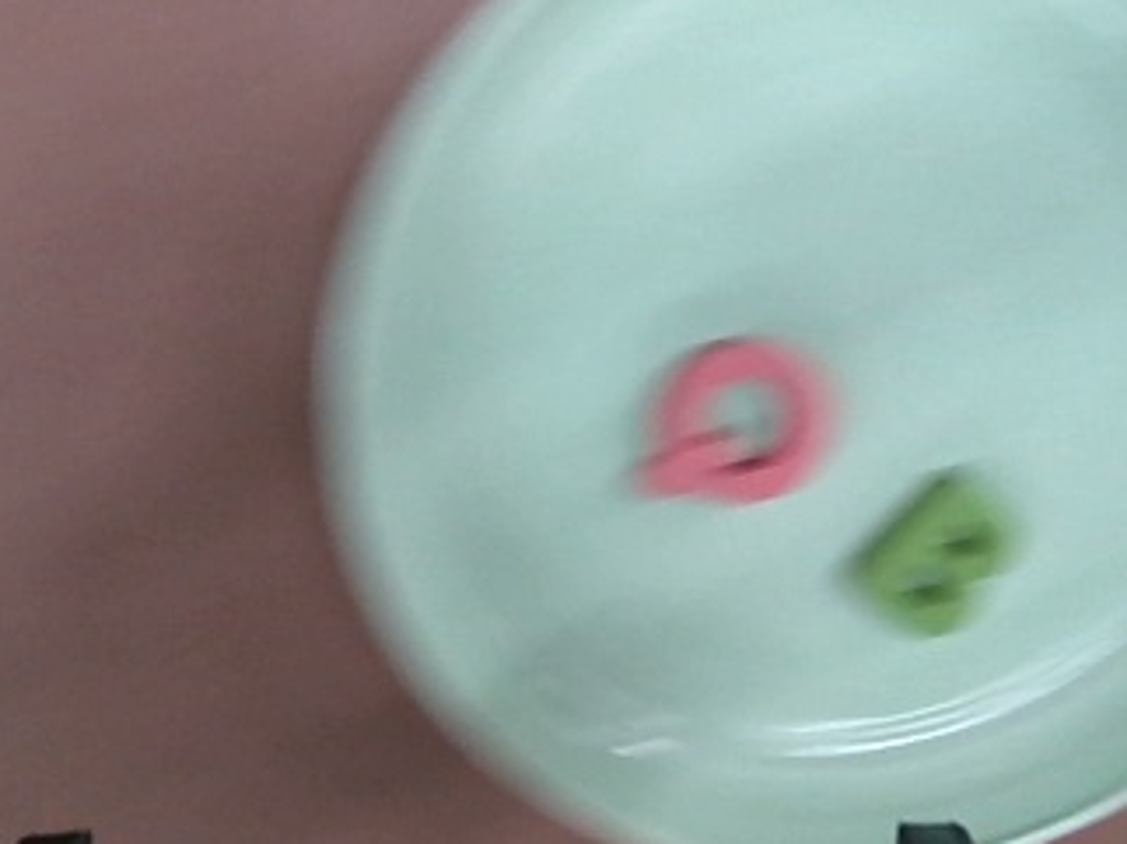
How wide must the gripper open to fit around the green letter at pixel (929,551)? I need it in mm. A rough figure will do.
22 mm

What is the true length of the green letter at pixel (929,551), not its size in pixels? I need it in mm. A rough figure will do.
31 mm

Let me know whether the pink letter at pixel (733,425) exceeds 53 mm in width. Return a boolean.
False

